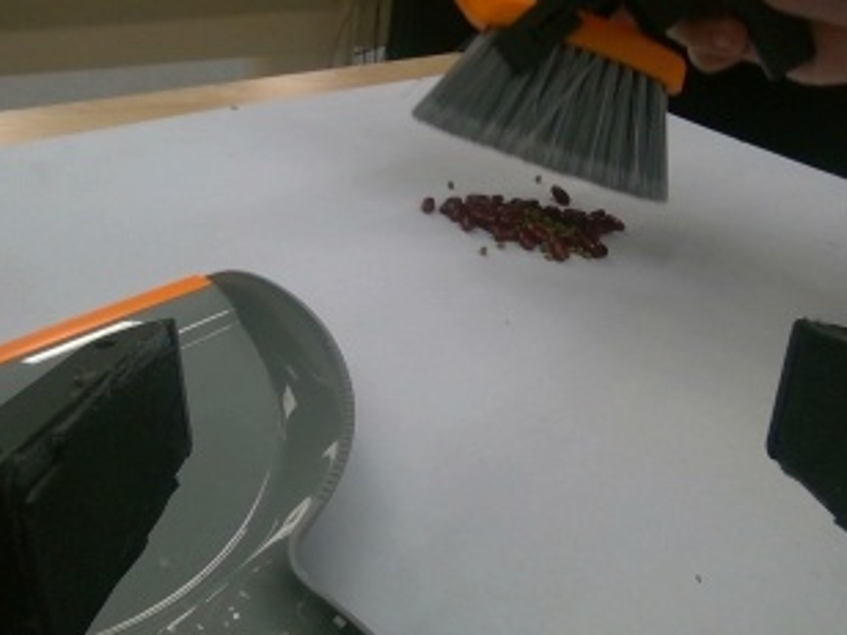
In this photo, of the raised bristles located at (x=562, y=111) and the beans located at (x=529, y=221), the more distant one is the beans.
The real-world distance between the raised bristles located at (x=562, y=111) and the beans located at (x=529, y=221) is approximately 7.5 cm.
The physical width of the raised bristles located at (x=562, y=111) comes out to 6.2 cm.
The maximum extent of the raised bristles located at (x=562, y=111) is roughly 11.8 cm.
